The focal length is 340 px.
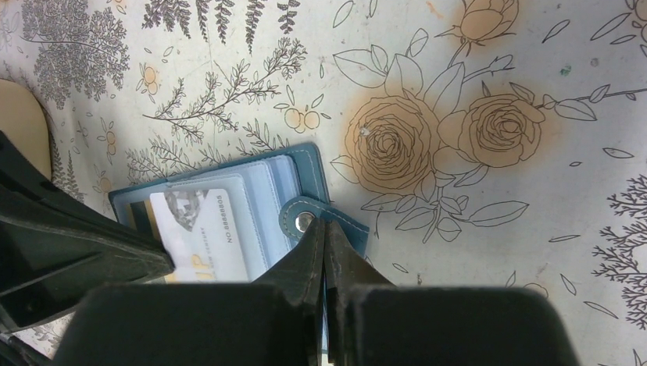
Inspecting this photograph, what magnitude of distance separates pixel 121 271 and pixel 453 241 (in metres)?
0.174

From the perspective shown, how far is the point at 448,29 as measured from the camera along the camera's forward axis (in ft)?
0.400

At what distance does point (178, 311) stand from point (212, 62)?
169 mm

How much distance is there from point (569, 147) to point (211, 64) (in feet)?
0.537

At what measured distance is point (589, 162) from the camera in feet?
0.355

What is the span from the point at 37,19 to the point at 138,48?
0.119 metres

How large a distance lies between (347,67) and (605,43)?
87 millimetres

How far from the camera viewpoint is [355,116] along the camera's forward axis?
0.144 metres

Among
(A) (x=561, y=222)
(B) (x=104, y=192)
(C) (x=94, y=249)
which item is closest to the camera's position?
(A) (x=561, y=222)

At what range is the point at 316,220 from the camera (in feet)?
0.466

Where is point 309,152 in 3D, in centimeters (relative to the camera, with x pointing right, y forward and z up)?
(-0.7, 15.5, 1.4)

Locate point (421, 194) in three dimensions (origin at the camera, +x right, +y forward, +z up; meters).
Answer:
(0.040, 0.136, -0.005)

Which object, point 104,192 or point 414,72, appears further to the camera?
point 104,192

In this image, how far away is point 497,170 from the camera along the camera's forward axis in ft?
0.399

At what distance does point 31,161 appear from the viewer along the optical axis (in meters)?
0.256

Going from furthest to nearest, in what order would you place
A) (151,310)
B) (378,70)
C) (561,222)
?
(378,70)
(561,222)
(151,310)

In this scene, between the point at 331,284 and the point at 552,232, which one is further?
the point at 552,232

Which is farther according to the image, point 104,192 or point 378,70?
point 104,192

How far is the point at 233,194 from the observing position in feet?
0.532

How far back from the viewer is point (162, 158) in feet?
0.685

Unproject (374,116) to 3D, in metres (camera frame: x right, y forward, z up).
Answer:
(0.021, 0.140, 0.028)

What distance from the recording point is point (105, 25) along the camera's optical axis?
215mm
